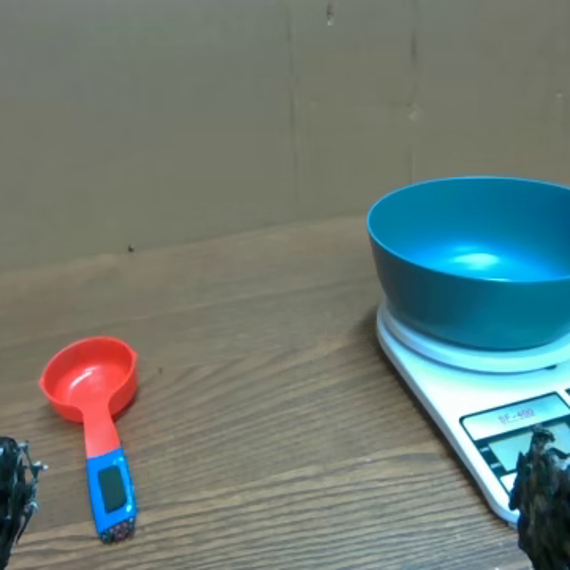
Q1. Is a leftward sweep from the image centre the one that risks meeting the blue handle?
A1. yes

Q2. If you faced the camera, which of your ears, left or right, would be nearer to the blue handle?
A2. right

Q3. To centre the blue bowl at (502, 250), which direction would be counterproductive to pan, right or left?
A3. left

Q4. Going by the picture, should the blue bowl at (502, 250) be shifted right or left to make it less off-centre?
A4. left

